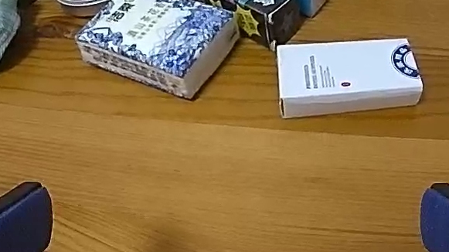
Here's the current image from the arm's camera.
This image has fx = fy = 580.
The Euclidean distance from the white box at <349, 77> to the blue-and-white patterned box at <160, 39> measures 8.5 centimeters.
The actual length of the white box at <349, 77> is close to 6.0 centimeters.
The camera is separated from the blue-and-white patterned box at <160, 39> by 25.7 centimeters.
